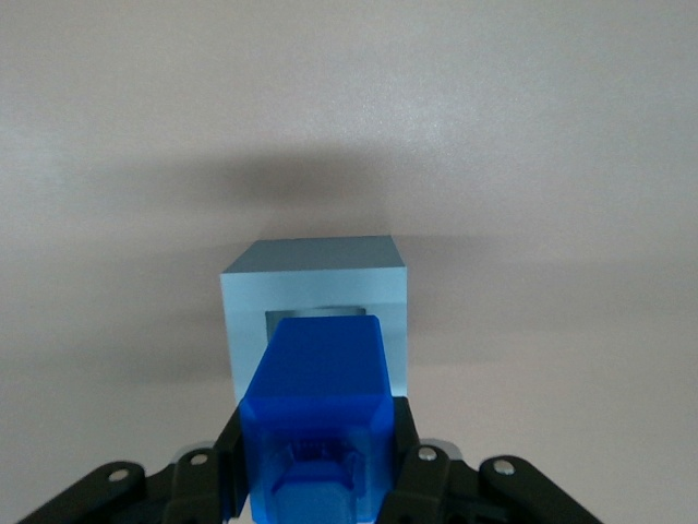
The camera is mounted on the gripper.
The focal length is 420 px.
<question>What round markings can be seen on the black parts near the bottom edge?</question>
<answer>They have small, round, silvery fastener heads on them.</answer>
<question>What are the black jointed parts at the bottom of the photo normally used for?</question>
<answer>They are normally used for gripping and holding objects.</answer>
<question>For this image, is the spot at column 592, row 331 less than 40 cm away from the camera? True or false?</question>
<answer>True</answer>
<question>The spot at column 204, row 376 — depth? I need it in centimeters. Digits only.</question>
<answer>30</answer>
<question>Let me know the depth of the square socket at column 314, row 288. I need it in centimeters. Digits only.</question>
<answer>20</answer>
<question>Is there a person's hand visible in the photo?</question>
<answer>No, there is no person's hand in view.</answer>
